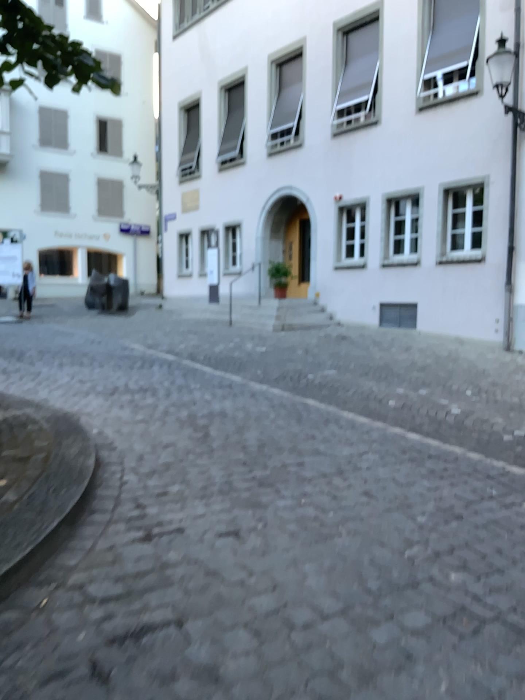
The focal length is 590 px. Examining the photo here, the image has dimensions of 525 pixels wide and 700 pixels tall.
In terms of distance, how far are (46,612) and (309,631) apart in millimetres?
961

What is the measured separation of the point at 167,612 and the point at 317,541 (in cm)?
100

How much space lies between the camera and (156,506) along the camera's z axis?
3.25 metres

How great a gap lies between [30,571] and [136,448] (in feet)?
6.21

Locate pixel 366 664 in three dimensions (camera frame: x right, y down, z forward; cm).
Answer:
(36, 111, 201)

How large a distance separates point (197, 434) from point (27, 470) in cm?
161

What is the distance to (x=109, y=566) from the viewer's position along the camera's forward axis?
2.50 meters

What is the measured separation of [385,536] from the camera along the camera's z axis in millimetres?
3111

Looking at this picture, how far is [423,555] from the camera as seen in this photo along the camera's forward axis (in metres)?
2.93

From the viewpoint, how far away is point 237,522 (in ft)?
10.2

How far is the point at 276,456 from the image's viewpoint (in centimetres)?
439

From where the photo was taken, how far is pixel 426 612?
2.40m

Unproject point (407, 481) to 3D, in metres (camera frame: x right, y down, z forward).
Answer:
(1.02, 0.97, 4.11)

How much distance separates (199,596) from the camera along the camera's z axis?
2.34 metres

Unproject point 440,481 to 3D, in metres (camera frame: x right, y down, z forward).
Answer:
(1.28, 0.99, 4.19)

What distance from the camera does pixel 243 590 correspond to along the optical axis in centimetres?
242
